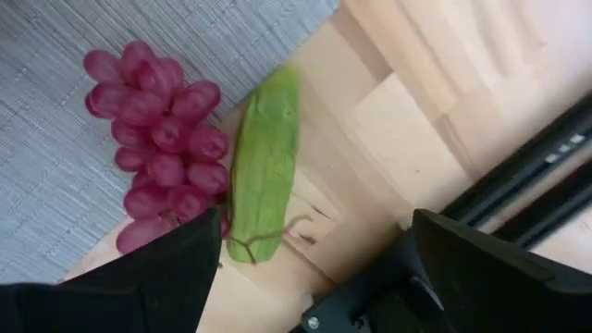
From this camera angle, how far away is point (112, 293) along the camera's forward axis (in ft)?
0.167

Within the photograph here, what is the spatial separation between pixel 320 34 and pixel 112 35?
0.405ft

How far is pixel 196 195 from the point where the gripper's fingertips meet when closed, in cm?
7.7

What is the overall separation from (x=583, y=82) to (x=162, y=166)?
0.298m

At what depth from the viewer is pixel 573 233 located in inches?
10.78

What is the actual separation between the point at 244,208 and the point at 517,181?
0.675ft

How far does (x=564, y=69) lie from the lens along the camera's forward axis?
0.217 m

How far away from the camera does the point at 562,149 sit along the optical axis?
21.9 centimetres

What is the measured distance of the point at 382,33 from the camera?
0.193 metres

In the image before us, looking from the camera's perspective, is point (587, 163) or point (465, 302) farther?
point (587, 163)

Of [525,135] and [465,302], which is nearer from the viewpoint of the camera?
[465,302]

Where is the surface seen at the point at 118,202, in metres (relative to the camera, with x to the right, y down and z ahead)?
(-0.122, 0.023, 0.209)

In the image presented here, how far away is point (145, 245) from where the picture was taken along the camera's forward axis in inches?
2.96

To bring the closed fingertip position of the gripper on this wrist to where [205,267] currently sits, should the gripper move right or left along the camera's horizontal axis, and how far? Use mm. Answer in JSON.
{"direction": "left", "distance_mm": 37}

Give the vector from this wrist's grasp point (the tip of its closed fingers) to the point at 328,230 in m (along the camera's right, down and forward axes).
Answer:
(0.017, 0.030, 0.129)

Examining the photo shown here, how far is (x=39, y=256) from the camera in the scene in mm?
214

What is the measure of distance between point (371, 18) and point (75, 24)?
175 millimetres

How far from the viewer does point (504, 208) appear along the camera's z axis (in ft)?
0.763

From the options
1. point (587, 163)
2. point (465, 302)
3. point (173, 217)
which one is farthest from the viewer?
point (587, 163)

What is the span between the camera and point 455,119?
0.721 feet

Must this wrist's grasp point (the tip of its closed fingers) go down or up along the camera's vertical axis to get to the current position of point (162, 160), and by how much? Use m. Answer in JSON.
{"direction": "up", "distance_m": 0.023}

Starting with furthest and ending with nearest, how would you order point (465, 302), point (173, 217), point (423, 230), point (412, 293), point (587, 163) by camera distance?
point (587, 163), point (412, 293), point (173, 217), point (423, 230), point (465, 302)

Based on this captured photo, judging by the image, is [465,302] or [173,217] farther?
[173,217]

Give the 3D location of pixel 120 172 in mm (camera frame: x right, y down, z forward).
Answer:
(-117, 2, 202)

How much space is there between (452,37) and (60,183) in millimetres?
280

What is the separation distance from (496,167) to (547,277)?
0.689 feet

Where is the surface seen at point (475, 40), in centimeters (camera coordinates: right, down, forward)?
(12.3, -8.7, 20.1)
